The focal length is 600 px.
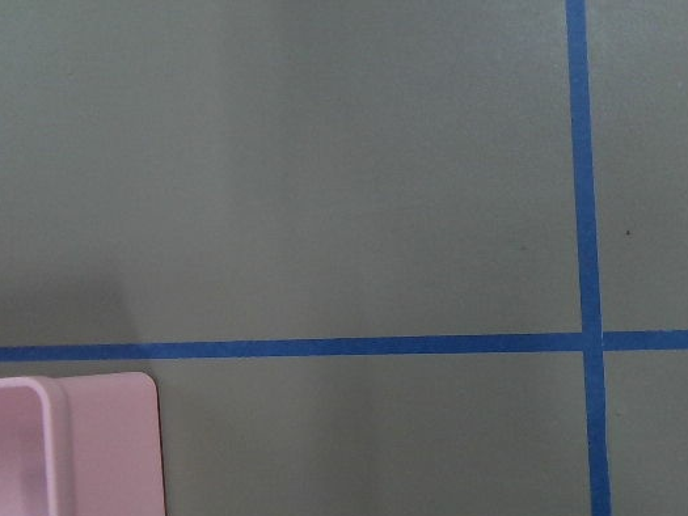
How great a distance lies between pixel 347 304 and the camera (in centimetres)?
34.9

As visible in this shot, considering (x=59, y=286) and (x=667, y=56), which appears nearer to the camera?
(x=667, y=56)

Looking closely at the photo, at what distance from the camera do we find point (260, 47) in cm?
37.1

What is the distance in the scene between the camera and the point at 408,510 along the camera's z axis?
1.096 ft

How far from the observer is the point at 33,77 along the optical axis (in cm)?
41.3

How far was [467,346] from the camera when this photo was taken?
33.0cm

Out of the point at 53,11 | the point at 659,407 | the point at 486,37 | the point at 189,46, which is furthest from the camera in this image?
the point at 53,11

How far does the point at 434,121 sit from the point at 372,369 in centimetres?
14.6

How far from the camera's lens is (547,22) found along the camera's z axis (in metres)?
0.329

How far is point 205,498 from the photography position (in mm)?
364

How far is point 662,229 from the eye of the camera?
12.13 inches

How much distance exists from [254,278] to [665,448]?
24.2cm

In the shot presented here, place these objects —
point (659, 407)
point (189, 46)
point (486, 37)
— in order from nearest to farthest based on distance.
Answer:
1. point (659, 407)
2. point (486, 37)
3. point (189, 46)

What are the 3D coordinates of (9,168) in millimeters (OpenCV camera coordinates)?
(-222, -60, 413)

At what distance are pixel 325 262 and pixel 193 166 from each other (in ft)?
0.342

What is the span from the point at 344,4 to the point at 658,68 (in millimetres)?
180

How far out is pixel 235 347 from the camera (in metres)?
0.364

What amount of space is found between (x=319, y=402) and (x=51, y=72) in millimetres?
279

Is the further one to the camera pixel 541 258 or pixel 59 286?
pixel 59 286

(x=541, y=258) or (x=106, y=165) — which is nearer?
(x=541, y=258)

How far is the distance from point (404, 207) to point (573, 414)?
0.145 metres

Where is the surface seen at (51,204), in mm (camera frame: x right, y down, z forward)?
(-190, -35, 403)

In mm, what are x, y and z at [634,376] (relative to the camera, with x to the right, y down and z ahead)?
(152, 62, 308)
